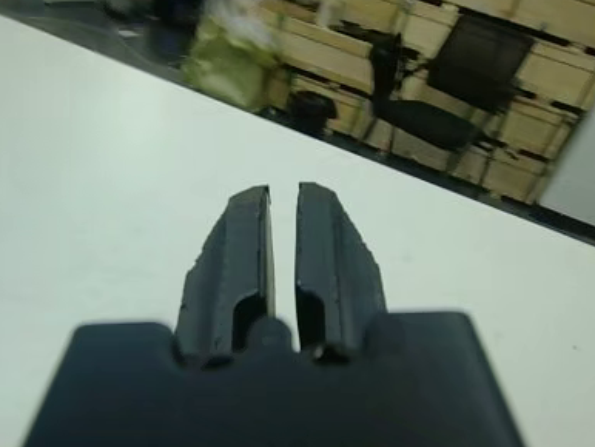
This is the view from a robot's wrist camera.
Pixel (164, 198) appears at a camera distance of 1.3 feet.
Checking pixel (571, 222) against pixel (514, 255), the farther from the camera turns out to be pixel (571, 222).
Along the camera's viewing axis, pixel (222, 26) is 7.6 feet out.
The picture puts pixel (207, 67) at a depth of 7.8 feet.
